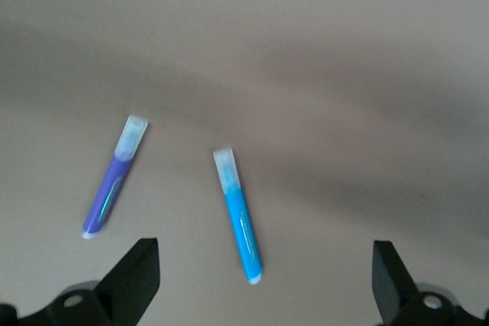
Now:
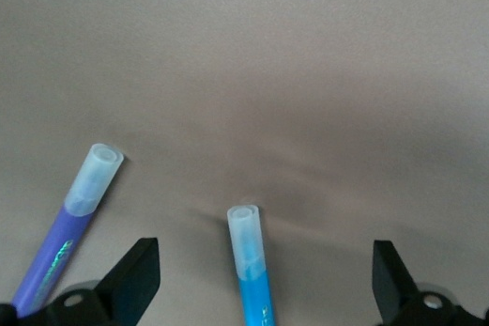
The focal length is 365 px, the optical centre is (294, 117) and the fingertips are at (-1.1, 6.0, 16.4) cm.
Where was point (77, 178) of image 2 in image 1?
[121, 137]
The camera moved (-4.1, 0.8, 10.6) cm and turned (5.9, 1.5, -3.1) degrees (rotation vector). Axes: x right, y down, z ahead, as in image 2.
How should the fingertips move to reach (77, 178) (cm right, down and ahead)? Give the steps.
Match in image 1: (121, 137)
Lens distortion: small
With the camera's turn undone = (121, 137) rotated by (-5.9, -1.5, 3.1) degrees = (105, 166)
Parallax in x = 105 - 77 = 28 px
Pixels from centre = 105 - 294 = -189 px
Depth = (focal length * move right - pixels from centre * move ahead) / parallax = (365 * (-4.1) - (-189) * 10.6) / 28 = (-1496.5 - (-2003.4)) / 28 = 506.9 / 28 = 18.1 cm
Right of the camera: about -10.9 cm
Down from the camera: about 3.0 cm
From the fingertips = (right, down, depth) - fingertips = (-10.9, 3.0, 18.1) - (-1.1, 6.0, 16.4) = (-9.8, -3.0, 1.7) cm
Between the fingers? no
